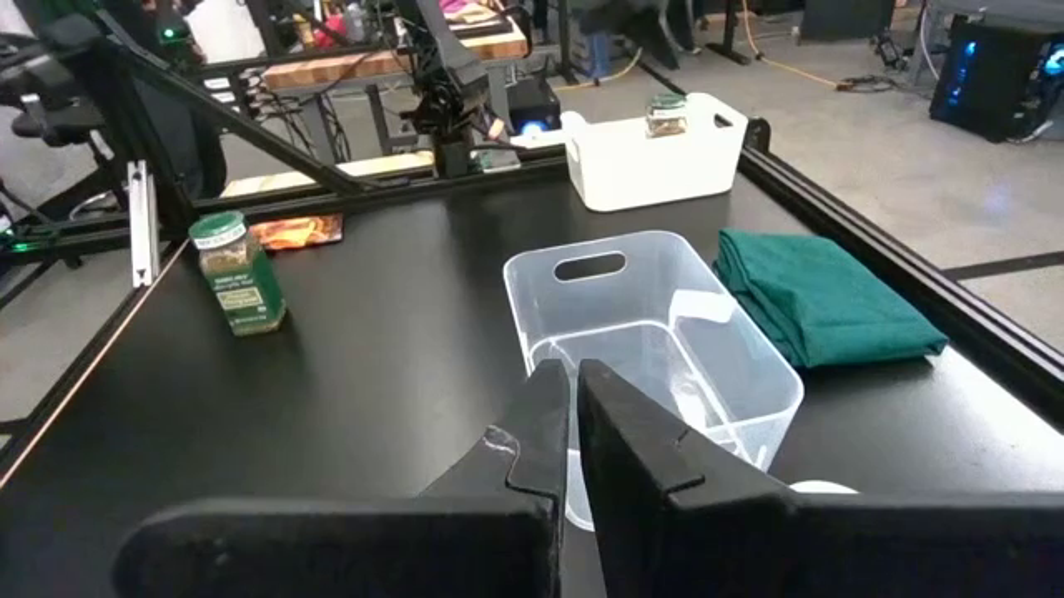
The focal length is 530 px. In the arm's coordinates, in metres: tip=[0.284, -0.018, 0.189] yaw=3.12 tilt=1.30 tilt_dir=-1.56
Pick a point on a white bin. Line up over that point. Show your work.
White bin: at (652, 318)
Spot straight below the gripper: below the picture
Error right in the picture ≈ 0.078 m
Error up in the picture ≈ 0.295 m
Picture right, in the arm's axes = (cos(yaw), sin(yaw)) = (cos(3.12), sin(3.12)) = (-1.000, 0.022)
Picture up, in the arm's axes = (-sin(yaw), cos(yaw)) = (-0.022, -1.000)
Move = error right × picture right + error up × picture up = 0.078 × (-1.000, 0.022) + 0.295 × (-0.022, -1.000) = (-0.084, -0.293) m
Target = tip + move = (0.284, -0.018) + (-0.084, -0.293) = (0.200, -0.311) m
Distance to move = √((-0.084)² + (-0.293)²) = 0.305 m
Already lined up (within 0.02 m)? 0.305 ≥ 0.02, so no
